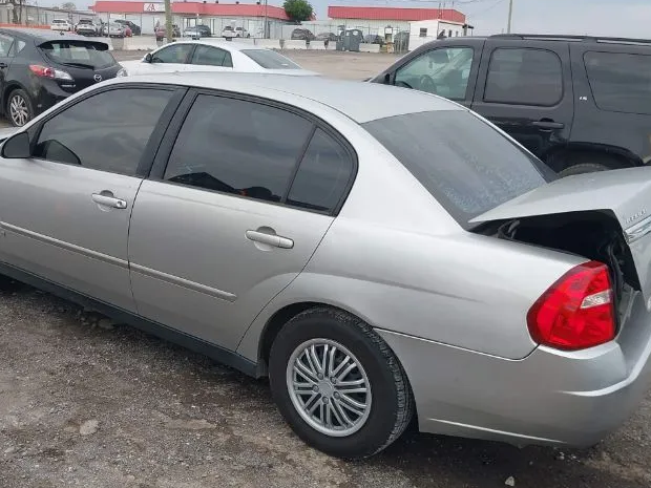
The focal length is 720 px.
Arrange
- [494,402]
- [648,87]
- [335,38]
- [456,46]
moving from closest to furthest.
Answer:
[494,402], [648,87], [456,46], [335,38]

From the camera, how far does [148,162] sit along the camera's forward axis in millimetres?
3696

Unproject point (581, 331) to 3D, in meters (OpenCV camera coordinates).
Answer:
(0.92, 0.31, 2.56)

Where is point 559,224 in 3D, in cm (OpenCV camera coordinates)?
(89, -8, 273)

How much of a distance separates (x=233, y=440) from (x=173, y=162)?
4.60 ft

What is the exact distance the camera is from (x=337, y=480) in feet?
9.95

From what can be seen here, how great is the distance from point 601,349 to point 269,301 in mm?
1388

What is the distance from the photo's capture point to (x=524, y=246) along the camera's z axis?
272 cm

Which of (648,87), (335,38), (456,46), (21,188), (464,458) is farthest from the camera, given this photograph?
(335,38)

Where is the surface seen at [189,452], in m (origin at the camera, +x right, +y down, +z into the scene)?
(-0.61, 0.94, 3.17)

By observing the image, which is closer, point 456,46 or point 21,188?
point 21,188

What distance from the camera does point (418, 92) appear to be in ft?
13.3

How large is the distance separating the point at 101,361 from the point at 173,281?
2.74ft

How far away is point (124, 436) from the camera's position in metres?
3.28

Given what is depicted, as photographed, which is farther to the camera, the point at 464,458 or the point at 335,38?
the point at 335,38

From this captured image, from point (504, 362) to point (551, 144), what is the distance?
174 inches

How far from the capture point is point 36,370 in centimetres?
385

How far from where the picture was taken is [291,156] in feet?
10.7

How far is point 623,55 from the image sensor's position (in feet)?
21.0

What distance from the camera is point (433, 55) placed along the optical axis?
7.53 meters

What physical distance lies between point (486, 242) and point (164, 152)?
69.4 inches

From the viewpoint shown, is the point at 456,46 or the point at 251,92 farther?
the point at 456,46

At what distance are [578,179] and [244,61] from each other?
1009 cm
